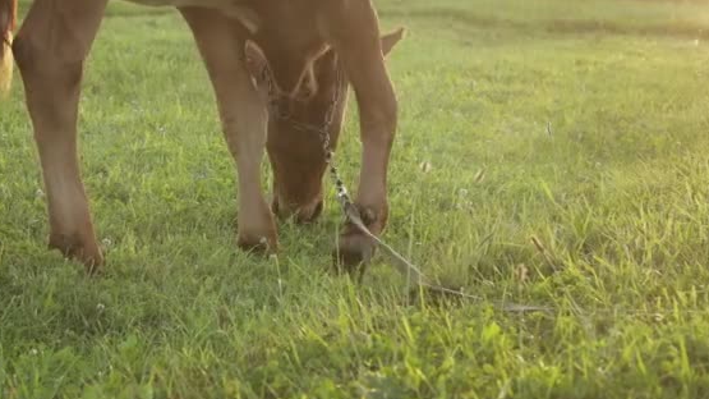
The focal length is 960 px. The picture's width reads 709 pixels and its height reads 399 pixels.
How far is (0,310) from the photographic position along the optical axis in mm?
3060

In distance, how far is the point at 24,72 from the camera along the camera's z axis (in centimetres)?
357

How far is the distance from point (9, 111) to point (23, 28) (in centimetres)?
387

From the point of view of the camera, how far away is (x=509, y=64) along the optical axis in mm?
12309

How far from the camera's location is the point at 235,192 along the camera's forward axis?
506cm

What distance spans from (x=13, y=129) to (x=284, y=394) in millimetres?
4979

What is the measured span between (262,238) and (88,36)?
110 centimetres

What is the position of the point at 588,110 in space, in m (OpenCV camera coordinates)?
(1.94, -0.74, 8.02)

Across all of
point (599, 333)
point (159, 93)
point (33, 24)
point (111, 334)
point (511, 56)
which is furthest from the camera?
point (511, 56)

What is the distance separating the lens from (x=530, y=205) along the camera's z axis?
433 cm

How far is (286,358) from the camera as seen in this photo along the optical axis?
2.35 metres

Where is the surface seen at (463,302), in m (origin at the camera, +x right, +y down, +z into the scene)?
(0.30, 0.28, 2.63)

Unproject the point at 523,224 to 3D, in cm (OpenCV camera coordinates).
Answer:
(63, 9, 360)

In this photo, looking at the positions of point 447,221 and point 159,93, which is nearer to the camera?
point 447,221

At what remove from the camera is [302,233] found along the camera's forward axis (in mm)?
4441

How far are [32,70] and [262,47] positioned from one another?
107 cm

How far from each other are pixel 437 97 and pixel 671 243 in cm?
639

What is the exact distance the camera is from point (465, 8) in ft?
68.1

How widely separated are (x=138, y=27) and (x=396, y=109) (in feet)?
41.6

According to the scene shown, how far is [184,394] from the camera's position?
2.22 meters

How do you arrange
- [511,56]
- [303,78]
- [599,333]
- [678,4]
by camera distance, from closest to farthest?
1. [599,333]
2. [303,78]
3. [511,56]
4. [678,4]

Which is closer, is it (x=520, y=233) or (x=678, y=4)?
(x=520, y=233)

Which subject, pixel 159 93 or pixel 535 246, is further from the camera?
pixel 159 93
